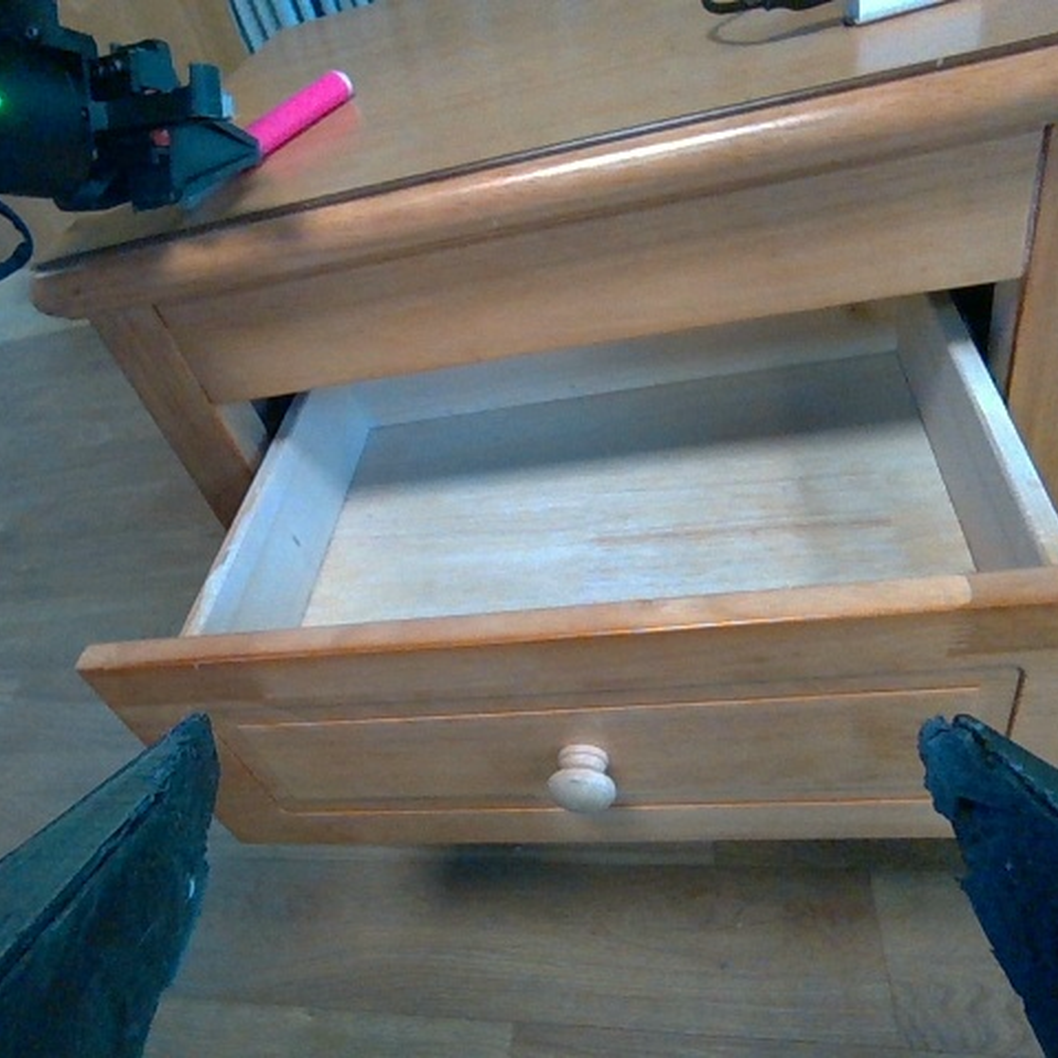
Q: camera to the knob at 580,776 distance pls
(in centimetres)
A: 32.2
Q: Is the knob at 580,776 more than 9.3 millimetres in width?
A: yes
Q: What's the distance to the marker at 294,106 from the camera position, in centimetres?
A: 44.6
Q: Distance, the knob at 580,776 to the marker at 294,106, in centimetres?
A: 35.8
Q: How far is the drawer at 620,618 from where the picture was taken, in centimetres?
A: 28.0
